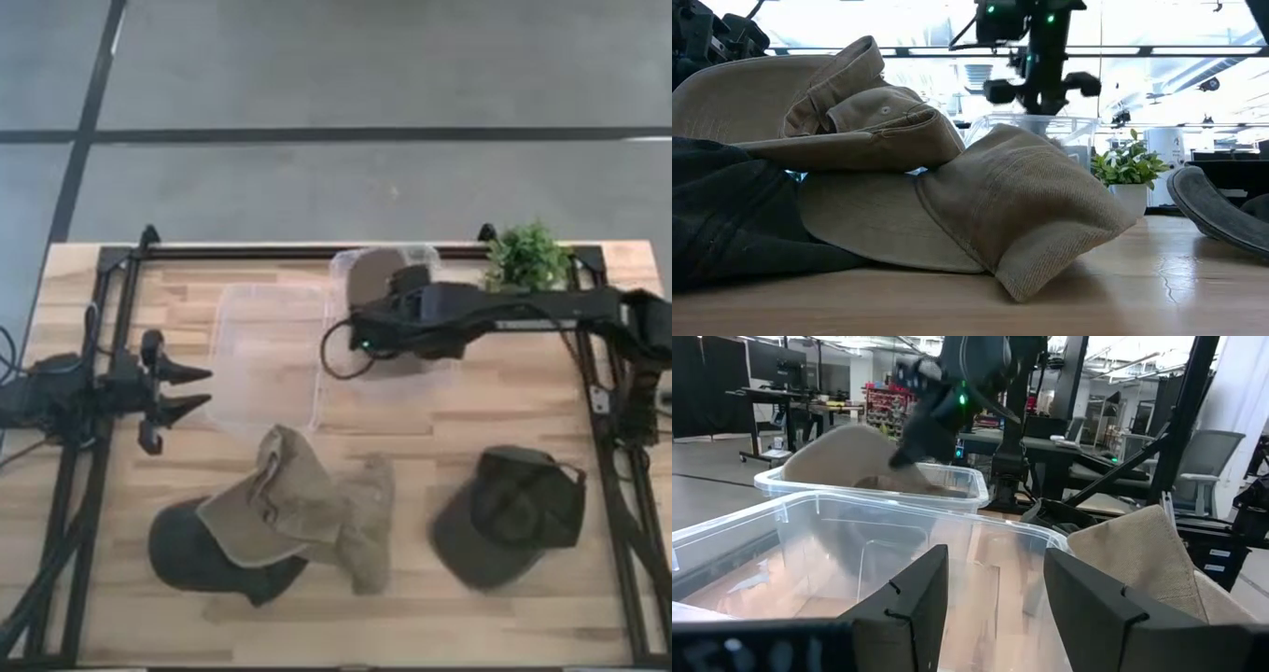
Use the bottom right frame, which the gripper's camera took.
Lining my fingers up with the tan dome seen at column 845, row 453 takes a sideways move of 18.2 centimetres left.
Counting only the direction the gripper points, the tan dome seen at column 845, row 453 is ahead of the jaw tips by 30.5 centimetres.
